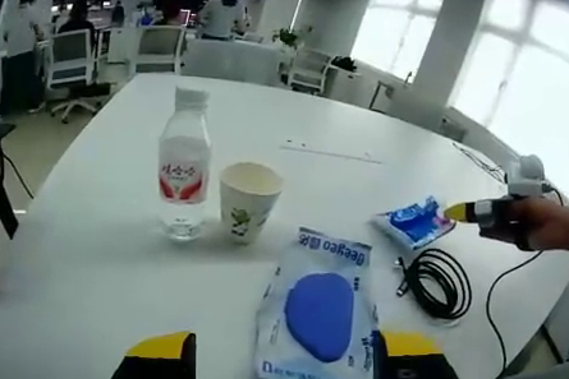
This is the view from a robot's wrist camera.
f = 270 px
Input: quick q: the wipes pack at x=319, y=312 or the paper cup, which is smaller in real life?
Output: The paper cup
Input: Starting from the wipes pack, which way in the image do you go to reach the paper cup: up or down?
Output: Up
